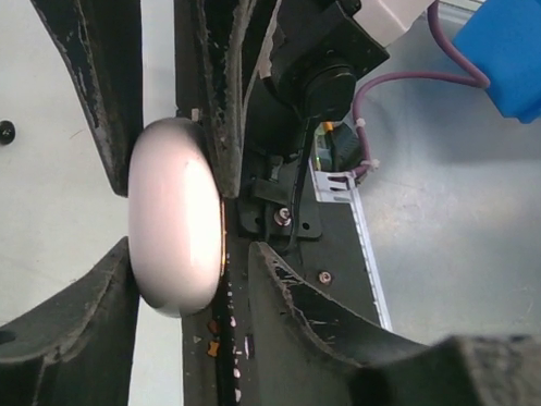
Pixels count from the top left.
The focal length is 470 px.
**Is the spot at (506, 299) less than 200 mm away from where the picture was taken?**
No.

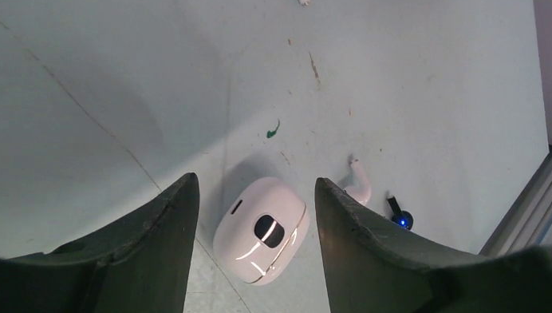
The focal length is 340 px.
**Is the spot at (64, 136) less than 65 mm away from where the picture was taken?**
No.

